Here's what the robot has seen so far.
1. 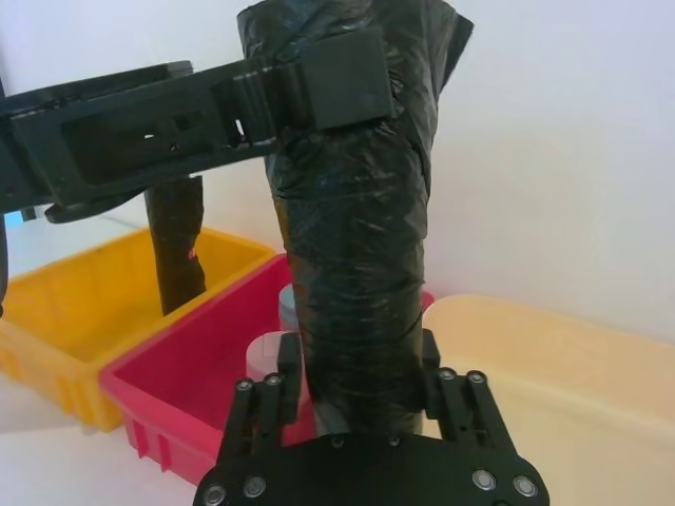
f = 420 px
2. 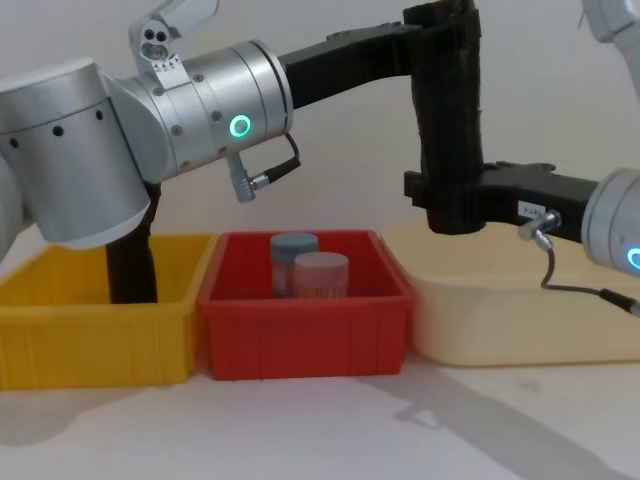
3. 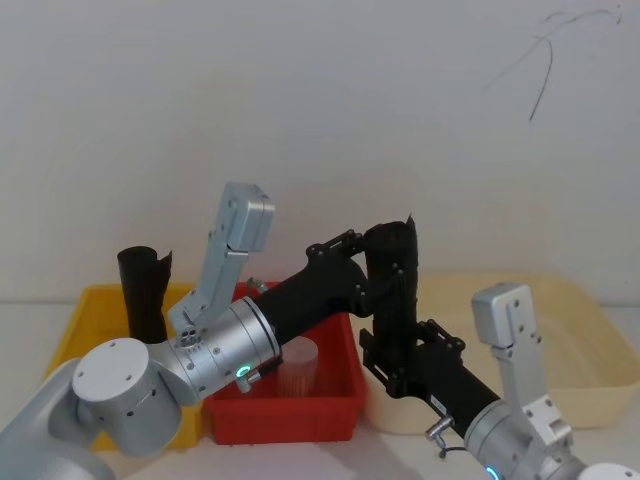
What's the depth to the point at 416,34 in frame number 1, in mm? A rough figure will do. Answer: 110
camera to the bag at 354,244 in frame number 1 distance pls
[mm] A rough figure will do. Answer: 115
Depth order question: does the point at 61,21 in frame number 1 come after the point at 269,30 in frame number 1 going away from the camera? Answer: yep
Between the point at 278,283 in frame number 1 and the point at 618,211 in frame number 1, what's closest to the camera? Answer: point at 618,211 in frame number 1
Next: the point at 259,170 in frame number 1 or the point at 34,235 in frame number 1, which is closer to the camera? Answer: point at 259,170 in frame number 1
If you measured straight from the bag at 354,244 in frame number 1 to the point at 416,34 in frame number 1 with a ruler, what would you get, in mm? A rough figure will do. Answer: 58
